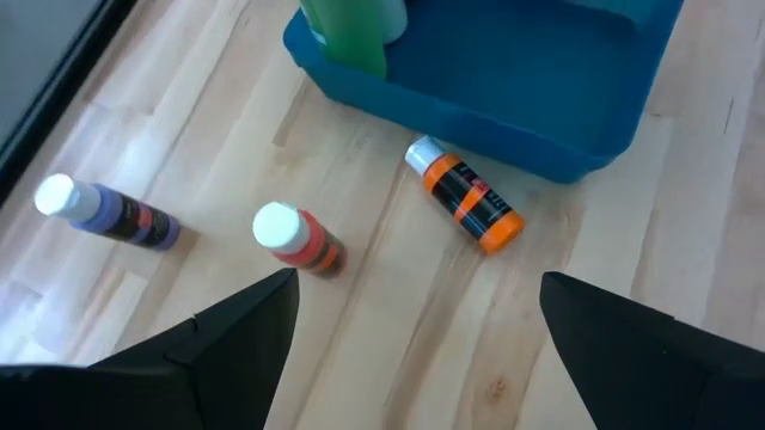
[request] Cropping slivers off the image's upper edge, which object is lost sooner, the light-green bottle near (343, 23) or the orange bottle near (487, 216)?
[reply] the light-green bottle
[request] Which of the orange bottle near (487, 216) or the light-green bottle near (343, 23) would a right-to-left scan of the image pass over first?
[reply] the orange bottle
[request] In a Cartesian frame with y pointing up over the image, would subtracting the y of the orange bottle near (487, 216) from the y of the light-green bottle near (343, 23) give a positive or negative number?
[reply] positive
